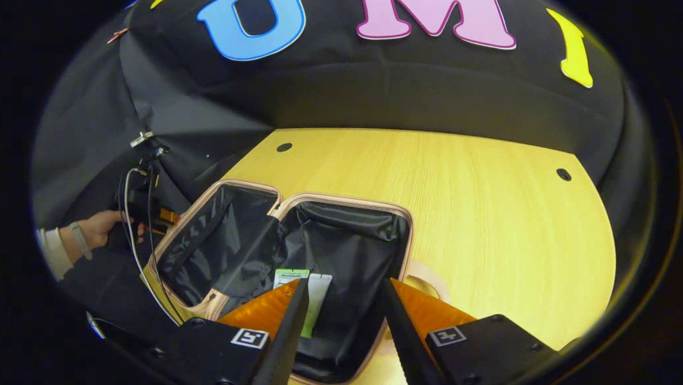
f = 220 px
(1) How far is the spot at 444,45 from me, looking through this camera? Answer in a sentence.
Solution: The camera is separated from the spot at 444,45 by 12.3 in.
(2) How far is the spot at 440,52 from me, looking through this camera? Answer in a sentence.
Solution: The camera is separated from the spot at 440,52 by 13.2 in.
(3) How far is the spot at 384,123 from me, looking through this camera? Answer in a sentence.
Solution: The camera is separated from the spot at 384,123 by 23.4 in.
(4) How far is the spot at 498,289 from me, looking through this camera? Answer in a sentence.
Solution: The camera is separated from the spot at 498,289 by 9.1 in.
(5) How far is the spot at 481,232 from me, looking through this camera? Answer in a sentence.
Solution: The camera is separated from the spot at 481,232 by 12.4 in.
